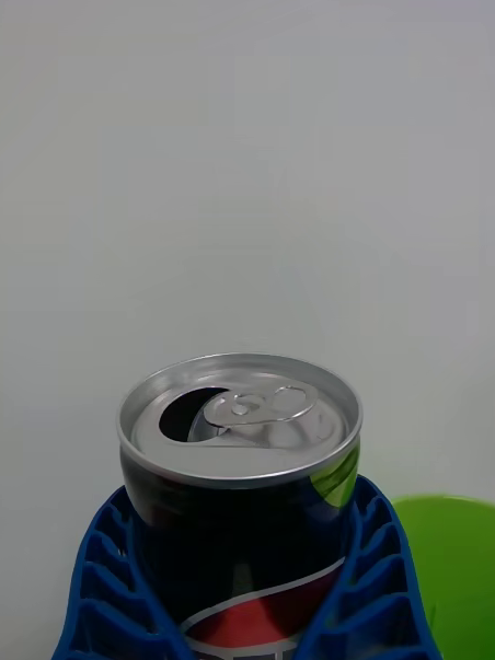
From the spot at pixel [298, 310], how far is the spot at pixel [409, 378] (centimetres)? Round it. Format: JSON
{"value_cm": 14}

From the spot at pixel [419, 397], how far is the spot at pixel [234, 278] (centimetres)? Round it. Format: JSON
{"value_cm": 22}

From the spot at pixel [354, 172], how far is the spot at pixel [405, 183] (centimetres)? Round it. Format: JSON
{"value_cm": 5}

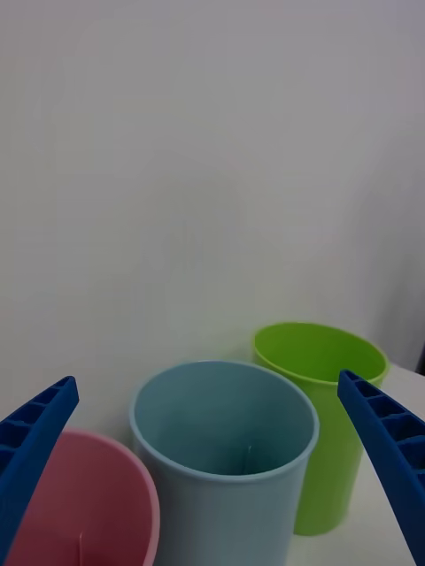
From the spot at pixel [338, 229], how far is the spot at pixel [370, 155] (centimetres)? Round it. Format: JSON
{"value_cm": 15}

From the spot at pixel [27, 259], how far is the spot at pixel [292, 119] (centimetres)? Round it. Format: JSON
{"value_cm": 38}

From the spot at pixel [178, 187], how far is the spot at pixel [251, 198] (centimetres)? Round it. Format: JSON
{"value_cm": 12}

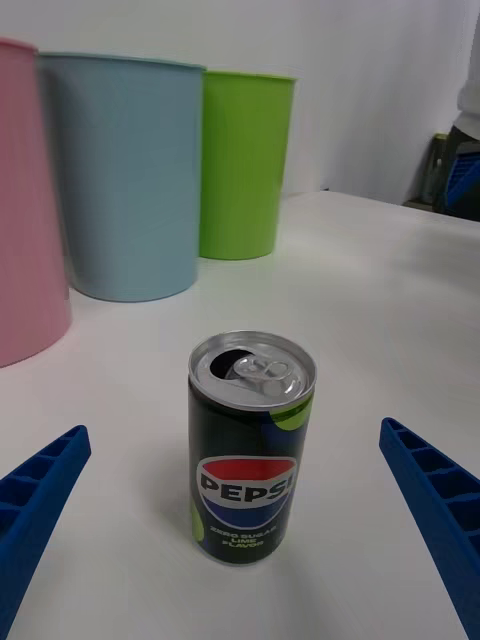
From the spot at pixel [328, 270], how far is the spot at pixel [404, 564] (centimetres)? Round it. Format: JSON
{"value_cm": 39}

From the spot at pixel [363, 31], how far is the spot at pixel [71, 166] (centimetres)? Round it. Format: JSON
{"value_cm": 84}

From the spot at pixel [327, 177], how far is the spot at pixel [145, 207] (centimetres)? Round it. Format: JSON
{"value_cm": 74}

